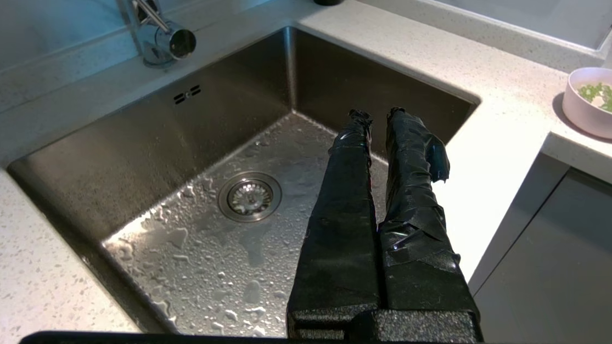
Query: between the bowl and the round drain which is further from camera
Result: The round drain
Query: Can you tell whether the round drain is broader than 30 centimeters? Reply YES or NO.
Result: NO
